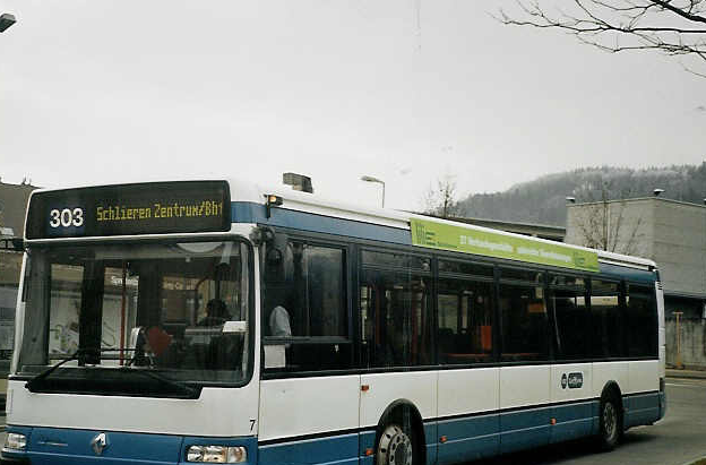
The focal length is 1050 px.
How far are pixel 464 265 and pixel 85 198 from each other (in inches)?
182

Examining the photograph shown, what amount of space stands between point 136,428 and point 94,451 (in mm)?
451

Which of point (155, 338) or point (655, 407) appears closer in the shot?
point (155, 338)

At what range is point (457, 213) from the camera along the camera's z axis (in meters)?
11.6

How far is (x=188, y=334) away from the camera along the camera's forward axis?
27.5 ft

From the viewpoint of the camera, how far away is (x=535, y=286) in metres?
13.5

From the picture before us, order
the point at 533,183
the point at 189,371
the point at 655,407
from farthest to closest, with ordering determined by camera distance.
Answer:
the point at 655,407, the point at 533,183, the point at 189,371

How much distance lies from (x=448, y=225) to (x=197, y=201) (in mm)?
3801

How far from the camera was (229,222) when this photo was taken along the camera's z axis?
8564 millimetres

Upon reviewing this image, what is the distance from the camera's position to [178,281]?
8.54m

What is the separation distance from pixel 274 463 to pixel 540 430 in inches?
222

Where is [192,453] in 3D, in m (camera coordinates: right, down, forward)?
(-1.26, 1.74, 8.22)

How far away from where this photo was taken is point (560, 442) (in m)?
15.3

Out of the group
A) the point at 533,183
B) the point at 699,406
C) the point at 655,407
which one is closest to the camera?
the point at 533,183

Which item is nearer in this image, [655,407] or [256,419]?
[256,419]

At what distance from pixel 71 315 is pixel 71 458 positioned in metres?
1.19

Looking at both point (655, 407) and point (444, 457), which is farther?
point (655, 407)

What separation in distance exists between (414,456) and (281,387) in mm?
2591

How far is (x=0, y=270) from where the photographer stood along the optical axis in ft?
65.7

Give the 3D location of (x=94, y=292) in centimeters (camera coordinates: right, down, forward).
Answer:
(-219, 51, 885)

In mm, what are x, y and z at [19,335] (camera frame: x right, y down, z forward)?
(-2899, 896, 9099)

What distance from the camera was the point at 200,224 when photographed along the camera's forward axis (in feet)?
28.2

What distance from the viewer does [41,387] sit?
8.74 metres
